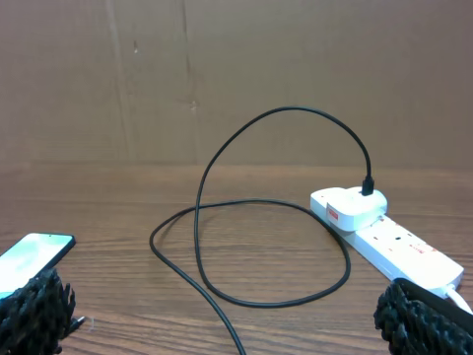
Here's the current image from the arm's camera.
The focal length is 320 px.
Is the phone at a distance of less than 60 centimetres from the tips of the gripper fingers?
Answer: Yes.
